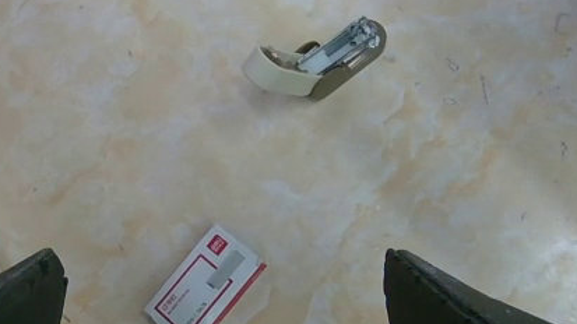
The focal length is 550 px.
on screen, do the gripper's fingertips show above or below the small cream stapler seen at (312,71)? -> below
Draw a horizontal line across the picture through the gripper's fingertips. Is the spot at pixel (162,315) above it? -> no
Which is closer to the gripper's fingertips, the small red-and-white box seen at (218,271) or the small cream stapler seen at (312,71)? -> the small red-and-white box
